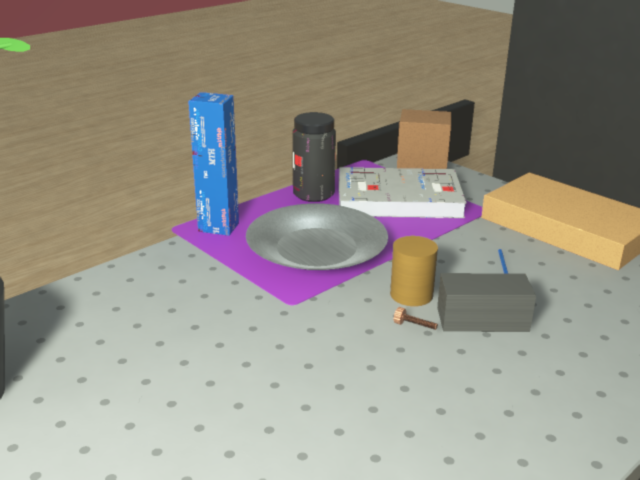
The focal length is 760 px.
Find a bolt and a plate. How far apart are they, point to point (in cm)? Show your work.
Bolt: at (403, 317), depth: about 85.5 cm
Plate: at (316, 236), depth: about 103.4 cm
Difference across the image: about 13.5 cm
Depth difference = 103.4 - 85.5 = 17.9 cm
Straight-line distance = sqrt(difference across the image^2 + depth difference^2) = sqrt(13.5^2 + 17.9^2) = 22.4 cm
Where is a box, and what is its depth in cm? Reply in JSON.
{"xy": [567, 219], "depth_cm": 101.8}
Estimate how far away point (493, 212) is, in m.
1.083
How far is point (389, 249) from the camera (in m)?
1.012
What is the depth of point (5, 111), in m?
3.767
